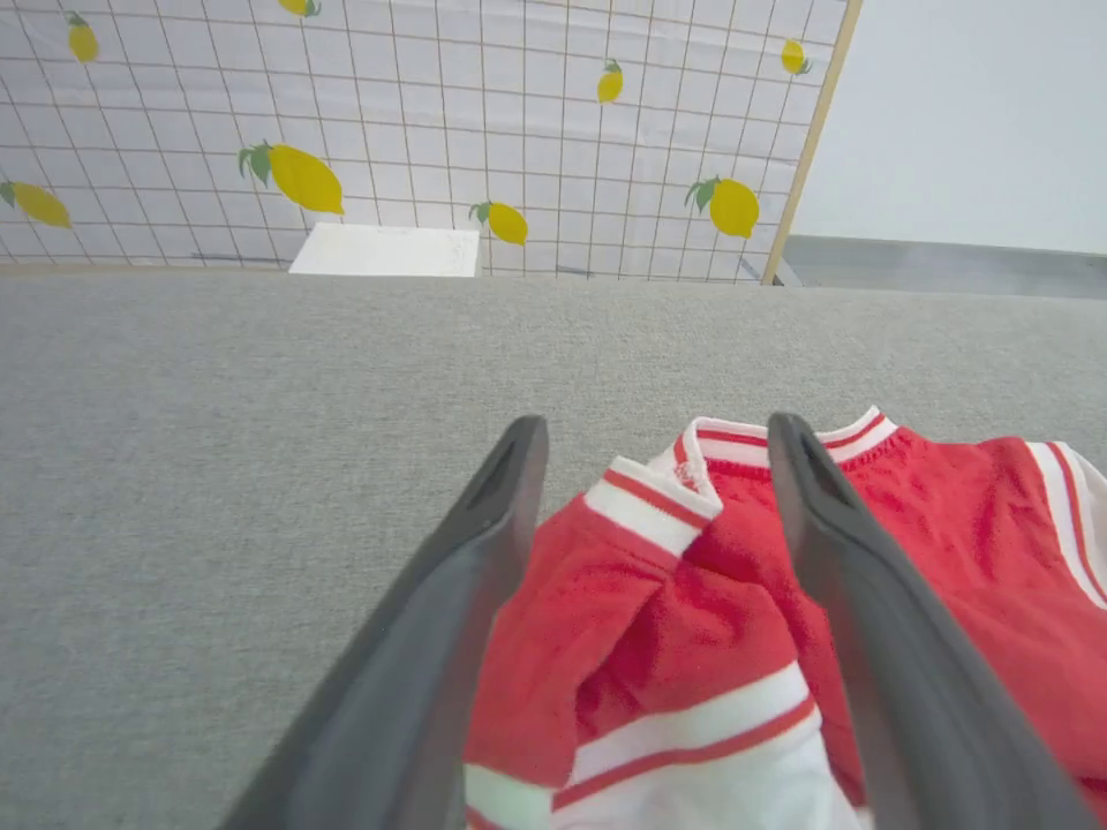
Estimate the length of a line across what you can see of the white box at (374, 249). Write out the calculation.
Real size ≈ 22.8 cm
Edge pixels: (301, 247), (479, 253)
Apparent size = √((479 − 301)² + (253 − 247)²) = 178 px
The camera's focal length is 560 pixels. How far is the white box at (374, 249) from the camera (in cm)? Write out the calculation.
Depth = focal length × real size / apparent size = 560 × 22.8 / 178 = 71.7 cm
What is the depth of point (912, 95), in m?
0.94
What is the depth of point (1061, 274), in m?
1.29
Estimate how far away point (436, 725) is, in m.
0.06
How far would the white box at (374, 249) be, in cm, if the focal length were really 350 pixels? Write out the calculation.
Depth = focal length × real size / apparent size = 350 × 22.8 / 178 = 44.8 cm
